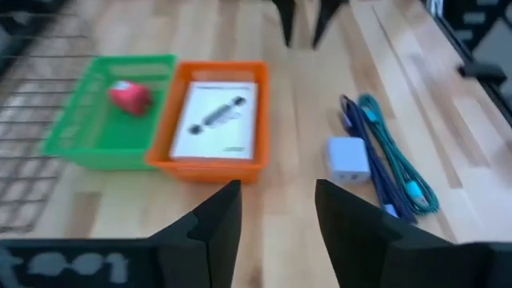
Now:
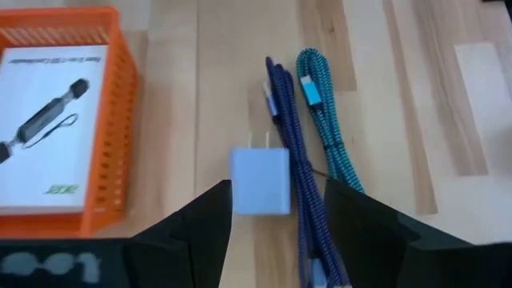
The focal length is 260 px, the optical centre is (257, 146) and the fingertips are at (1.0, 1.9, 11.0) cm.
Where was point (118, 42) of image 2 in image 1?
[266, 81]
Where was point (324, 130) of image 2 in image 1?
[381, 134]
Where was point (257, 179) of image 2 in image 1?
[347, 153]
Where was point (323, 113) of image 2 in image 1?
[379, 126]
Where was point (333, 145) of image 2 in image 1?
[389, 142]
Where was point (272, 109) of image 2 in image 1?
[348, 122]
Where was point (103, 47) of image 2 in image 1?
[252, 84]
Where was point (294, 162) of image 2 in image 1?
[367, 148]
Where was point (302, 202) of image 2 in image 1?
[375, 171]
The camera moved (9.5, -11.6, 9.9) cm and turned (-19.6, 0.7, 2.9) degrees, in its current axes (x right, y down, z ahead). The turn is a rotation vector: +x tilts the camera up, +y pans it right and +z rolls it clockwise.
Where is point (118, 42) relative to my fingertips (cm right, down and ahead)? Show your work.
In image 1: (266, 81)
Lens distortion: small
Corrected for the turn = (266, 81) rotated by (19.6, -0.7, -2.9) degrees = (258, -27)
Disparity in x = 258 - 118 = 140 px
Pixels from centre = 258 - 257 = 1 px
Depth = (focal length * move right - pixels from centre * move ahead) / disparity = (260 * 9.5 - 1 * 9.9) / 140 = (2470 - 9.9) / 140 = 2460.1 / 140 = 17.6 cm
Right of the camera = (x - centre x) * depth / focal length = (118 - 257) * 17.6 / 260 = -9.4 cm
Down from the camera = (y - centre y) * depth / focal length = (42 - 146) * 17.6 / 260 = -7.0 cm
From the fingertips = (right, down, depth) - fingertips = (-9.4, -7.0, 17.6) - (1.0, 1.9, 11.0) = (-10.4, -8.9, 6.6) cm
Between the fingers? no
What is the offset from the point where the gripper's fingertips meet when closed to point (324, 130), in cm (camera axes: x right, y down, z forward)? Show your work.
In image 1: (381, 134)
Lens distortion: small
Corrected for the turn = (381, 134) rotated by (19.6, -0.7, -2.9) degrees = (384, 33)
Disparity in y = 33 - 130 = -97 px
Pixels from centre = 33 - 146 = -113 px
Depth = (focal length * move down - pixels from centre * move ahead) / disparity = (260 * (-11.6) - (-113) * 9.9) / (-97) = (-3016 - (-1118.7)) / (-97) = -1897.3 / (-97) = 19.6 cm
Right of the camera = (x - centre x) * depth / focal length = (324 - 257) * 19.6 / 260 = 5.1 cm
Down from the camera = (y - centre y) * depth / focal length = (130 - 146) * 19.6 / 260 = -1.2 cm
From the fingertips = (right, down, depth) - fingertips = (5.1, -1.2, 19.6) - (1.0, 1.9, 11.0) = (4.1, -3.1, 8.6) cm
Between the fingers? no
